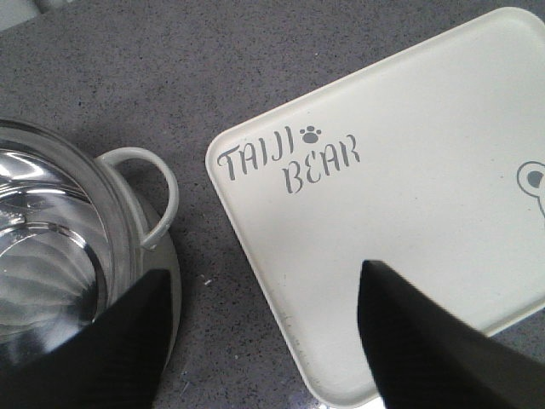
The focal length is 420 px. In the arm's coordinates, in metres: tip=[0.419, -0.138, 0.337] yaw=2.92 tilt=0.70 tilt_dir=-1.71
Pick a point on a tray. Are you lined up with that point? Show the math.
Tray: at (405, 165)
Spot straight below the gripper: (273, 313)
Offset right in the image: about 0.125 m
Offset up in the image: about 0.134 m
Image right, in the arm's axes = (cos(yaw), sin(yaw)) = (cos(2.92), sin(2.92)) = (-0.976, 0.220)
Image up, in the arm's axes = (-sin(yaw), cos(yaw)) = (-0.220, -0.976)
Move = offset right * image right + offset up * image up = 0.125 * (-0.976, 0.220) + 0.134 * (-0.220, -0.976) = (-0.151, -0.103) m
Goal = tip + move = (0.419, -0.138) + (-0.151, -0.103) = (0.268, -0.241) m
Length of the move = sqrt((-0.151)^2 + (-0.103)^2) = 0.183 m
Lined up (within 0.02 m)? 0.183 >= 0.02, so no
